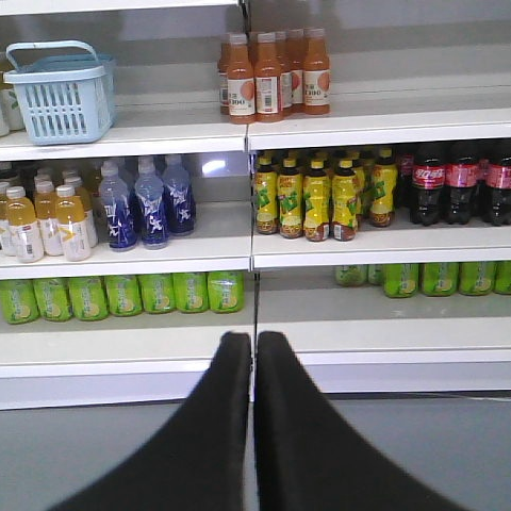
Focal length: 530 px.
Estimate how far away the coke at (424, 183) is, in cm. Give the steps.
Real size ≈ 7.3 cm
Opposite edges: (412, 182), (442, 185)
Size in the image = √((442 − 412)² + (185 − 182)²) = 30 px
Depth = focal length × real size / size in the image = 530 × 7.3 / 30 = 129.0 cm
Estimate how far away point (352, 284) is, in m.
1.60
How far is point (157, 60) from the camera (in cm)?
143.3
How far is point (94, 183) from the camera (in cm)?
138.4
